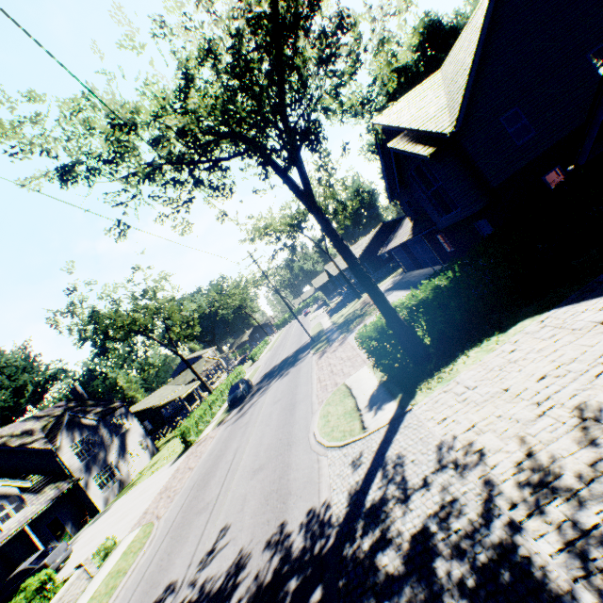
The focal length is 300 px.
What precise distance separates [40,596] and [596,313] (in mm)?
21987

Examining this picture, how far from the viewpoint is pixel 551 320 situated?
28.1 ft

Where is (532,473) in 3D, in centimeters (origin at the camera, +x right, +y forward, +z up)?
(393, 512, -292)

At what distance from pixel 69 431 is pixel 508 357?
3517 centimetres

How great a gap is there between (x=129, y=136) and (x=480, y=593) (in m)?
16.2

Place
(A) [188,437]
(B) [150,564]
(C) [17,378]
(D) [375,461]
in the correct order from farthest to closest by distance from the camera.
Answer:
(C) [17,378] → (A) [188,437] → (B) [150,564] → (D) [375,461]

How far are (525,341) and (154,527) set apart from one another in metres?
17.1

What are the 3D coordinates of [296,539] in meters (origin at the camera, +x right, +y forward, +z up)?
(-0.13, 7.38, -5.83)

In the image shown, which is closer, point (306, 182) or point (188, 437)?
point (306, 182)

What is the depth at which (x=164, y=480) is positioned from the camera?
2144 cm

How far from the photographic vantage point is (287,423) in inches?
598

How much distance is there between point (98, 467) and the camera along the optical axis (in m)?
28.2

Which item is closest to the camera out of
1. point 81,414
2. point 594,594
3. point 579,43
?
point 594,594

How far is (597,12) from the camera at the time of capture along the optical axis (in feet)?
47.4

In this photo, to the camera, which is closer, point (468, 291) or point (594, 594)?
point (594, 594)

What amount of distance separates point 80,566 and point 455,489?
17.1 metres

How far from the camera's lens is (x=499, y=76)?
48.0 feet

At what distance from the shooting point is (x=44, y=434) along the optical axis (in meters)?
27.5

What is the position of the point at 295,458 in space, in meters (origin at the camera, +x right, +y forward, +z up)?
(-0.23, 11.28, -5.87)

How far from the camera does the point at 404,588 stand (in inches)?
186

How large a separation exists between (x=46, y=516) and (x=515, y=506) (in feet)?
107

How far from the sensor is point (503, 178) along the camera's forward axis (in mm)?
14758

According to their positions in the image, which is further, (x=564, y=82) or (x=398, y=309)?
(x=564, y=82)
